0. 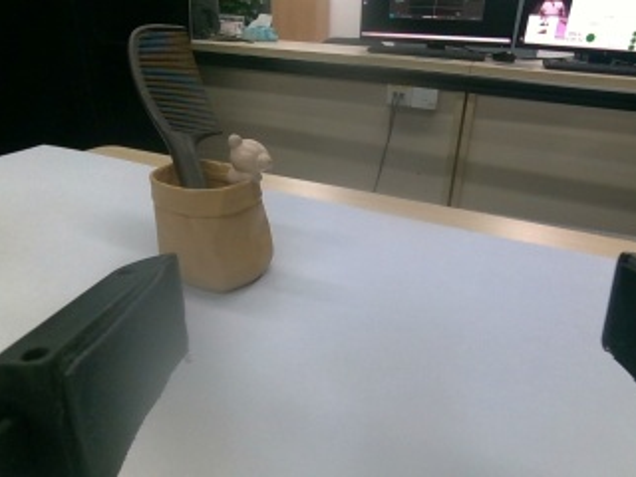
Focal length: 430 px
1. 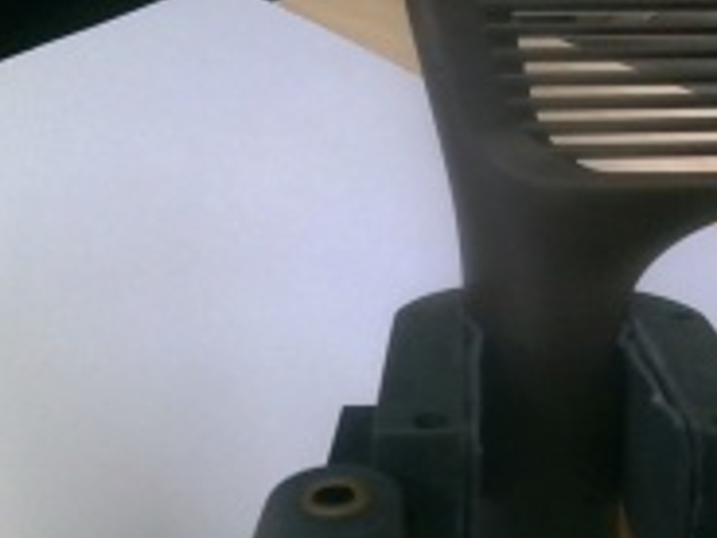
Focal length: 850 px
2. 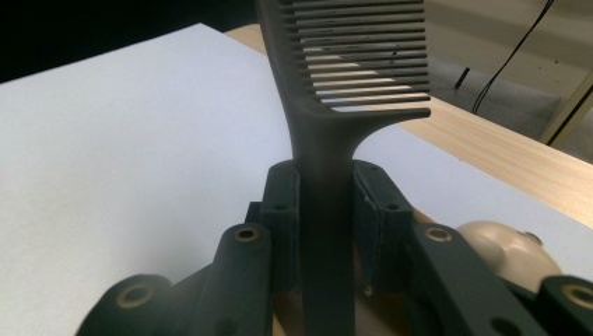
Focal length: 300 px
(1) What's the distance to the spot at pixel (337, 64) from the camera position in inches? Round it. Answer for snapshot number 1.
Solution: 16
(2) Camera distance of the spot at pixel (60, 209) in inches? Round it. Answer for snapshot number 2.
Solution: 8
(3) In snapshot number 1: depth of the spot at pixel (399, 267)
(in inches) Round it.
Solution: 11
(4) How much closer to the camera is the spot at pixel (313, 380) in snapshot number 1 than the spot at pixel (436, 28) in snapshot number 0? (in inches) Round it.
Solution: 56
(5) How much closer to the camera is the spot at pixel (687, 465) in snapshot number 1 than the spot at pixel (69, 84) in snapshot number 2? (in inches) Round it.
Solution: 10
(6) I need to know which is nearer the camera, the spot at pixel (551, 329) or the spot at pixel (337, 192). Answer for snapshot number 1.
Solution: spot at pixel (551, 329)
